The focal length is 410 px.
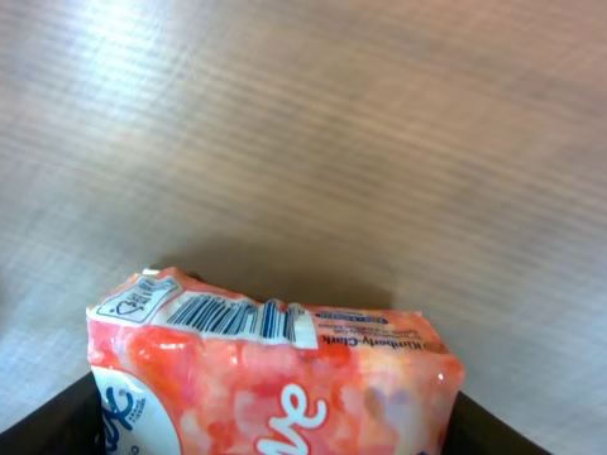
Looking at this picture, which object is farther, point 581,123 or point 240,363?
point 581,123

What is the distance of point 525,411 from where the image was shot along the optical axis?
0.102m

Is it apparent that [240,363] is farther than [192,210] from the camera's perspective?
No

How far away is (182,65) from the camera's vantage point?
0.093m

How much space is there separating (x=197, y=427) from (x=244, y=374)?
13 millimetres

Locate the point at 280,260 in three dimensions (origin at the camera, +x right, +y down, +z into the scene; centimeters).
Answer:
(-0.6, 0.8, 9.8)

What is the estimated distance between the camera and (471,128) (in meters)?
0.094

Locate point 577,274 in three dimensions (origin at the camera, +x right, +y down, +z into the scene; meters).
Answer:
(0.061, 0.011, 0.097)

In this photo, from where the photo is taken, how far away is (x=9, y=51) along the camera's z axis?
0.093m

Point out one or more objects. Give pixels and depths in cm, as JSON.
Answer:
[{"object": "tissue pack", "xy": [268, 378], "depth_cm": 6.7}, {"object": "barcode", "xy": [224, 314], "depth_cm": 7.9}]

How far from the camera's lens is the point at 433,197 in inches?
3.78

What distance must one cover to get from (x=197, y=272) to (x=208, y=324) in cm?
2.8

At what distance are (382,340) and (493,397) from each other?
4.4cm

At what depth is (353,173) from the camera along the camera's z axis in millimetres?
96

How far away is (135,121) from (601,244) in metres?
0.110

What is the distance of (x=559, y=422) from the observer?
0.102 m

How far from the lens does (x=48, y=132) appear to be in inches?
3.76

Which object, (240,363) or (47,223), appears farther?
(47,223)
